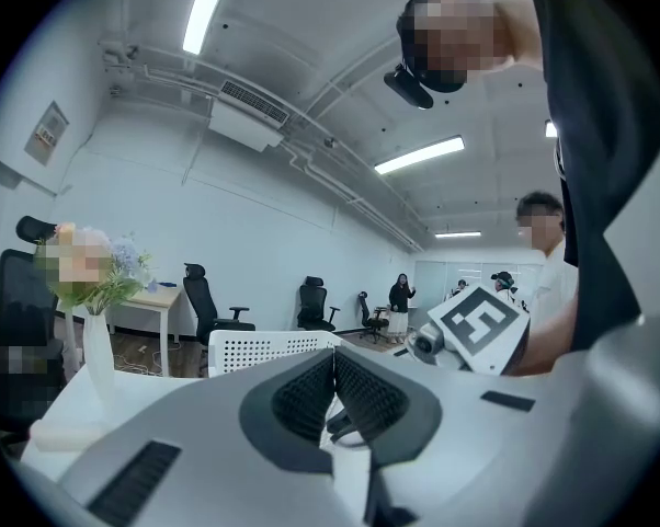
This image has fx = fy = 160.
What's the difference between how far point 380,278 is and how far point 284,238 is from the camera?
5.9 feet
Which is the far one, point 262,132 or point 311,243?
point 311,243
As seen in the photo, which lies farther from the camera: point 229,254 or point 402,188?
point 402,188
